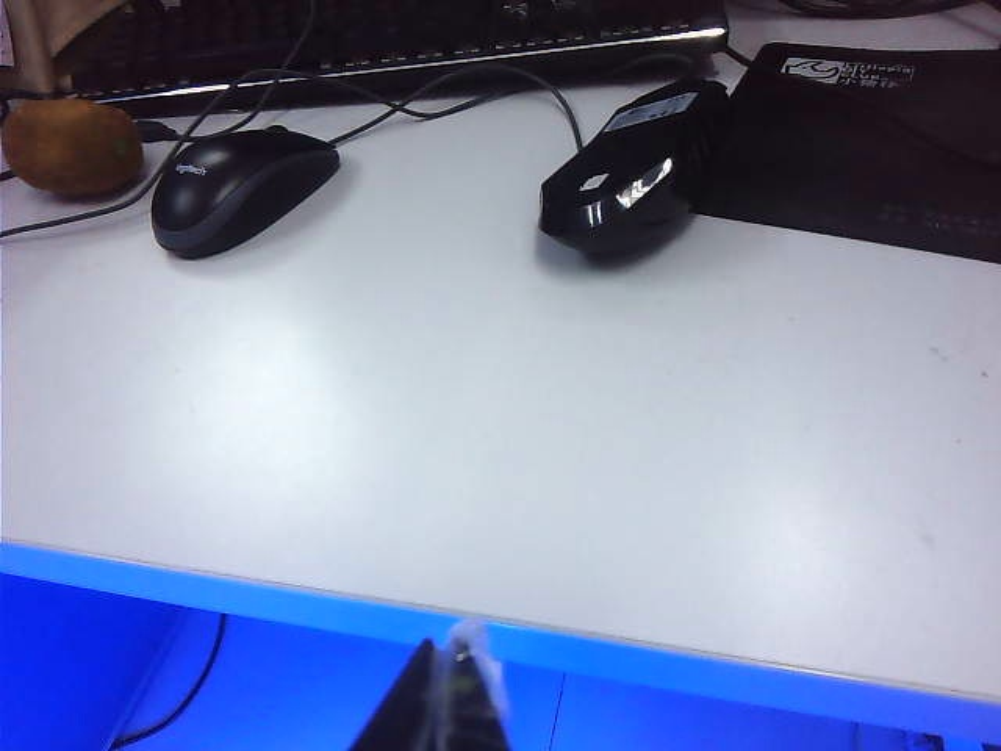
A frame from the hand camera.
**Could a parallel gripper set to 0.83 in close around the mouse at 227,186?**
No

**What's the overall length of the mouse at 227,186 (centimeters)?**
It measures roughly 10 cm.

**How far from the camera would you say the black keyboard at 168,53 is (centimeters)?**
It's 47 cm away.

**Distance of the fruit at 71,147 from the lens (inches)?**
I'd say 15 in.

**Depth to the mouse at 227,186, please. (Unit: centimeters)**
35 cm.

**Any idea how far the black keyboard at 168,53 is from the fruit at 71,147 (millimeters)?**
Around 128 mm, point to point.

